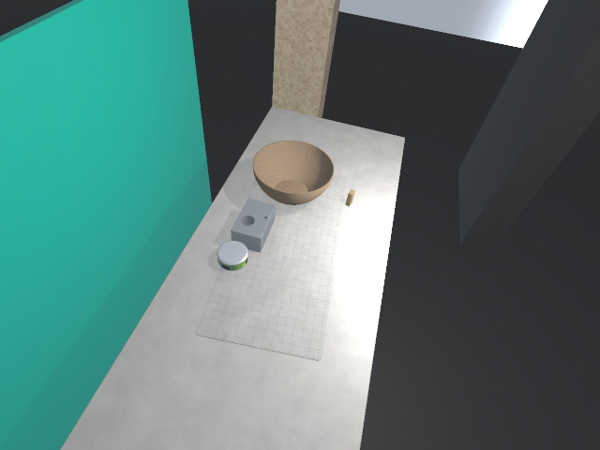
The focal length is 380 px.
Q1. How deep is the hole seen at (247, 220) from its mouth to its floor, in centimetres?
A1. 3.5

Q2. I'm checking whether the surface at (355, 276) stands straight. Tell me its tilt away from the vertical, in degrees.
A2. 90

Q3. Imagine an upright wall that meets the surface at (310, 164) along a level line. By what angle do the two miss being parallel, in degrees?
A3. 32

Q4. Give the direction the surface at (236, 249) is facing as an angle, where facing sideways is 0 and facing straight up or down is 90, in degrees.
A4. 90

